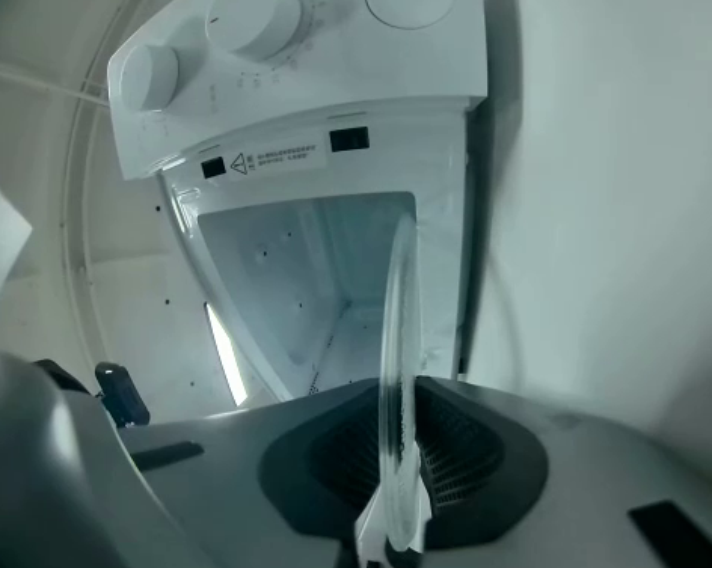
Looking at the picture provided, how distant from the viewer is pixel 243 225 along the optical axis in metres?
0.229

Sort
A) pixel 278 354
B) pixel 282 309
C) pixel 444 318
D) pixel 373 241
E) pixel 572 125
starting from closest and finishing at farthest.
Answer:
pixel 572 125
pixel 444 318
pixel 278 354
pixel 282 309
pixel 373 241

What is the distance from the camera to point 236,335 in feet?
0.801

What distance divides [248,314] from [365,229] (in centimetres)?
25.7

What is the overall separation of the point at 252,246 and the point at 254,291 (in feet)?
0.182

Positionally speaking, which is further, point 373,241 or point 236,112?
point 373,241

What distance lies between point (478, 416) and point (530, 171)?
9.6cm

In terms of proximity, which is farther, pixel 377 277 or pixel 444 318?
pixel 377 277

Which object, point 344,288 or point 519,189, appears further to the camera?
point 344,288

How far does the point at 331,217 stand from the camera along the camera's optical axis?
417mm

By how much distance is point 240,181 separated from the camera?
0.144 metres

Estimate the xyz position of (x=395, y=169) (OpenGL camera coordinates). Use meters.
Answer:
(0.020, 0.064, -0.117)

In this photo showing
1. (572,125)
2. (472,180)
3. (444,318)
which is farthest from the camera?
(444,318)

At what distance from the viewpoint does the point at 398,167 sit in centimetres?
11.6

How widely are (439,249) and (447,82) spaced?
3.72 inches

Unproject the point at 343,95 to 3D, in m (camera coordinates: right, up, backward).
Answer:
(-0.009, 0.075, -0.076)

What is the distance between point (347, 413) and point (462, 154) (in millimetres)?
134

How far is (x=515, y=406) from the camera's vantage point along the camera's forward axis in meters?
0.066

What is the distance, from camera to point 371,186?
0.412 ft

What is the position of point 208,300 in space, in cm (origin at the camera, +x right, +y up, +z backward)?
(-14.9, -1.7, -22.1)

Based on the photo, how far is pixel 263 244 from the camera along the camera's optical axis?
29.2 cm

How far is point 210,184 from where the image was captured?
0.151 meters

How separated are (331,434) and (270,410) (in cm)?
2.4
